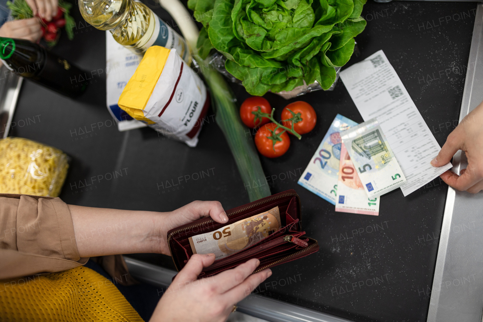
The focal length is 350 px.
What's the actual width across the grocery item on belt at (166, 95) in cm? No need to be exact. Leave out the unit. 11
I'm curious how wide the 5 euro banknote at (373, 158) is. Measure in cm. No need to be exact. Leave out the unit. 7
the depth at the 5 euro banknote at (373, 158) in cm? No need to be exact. Leave out the unit. 58
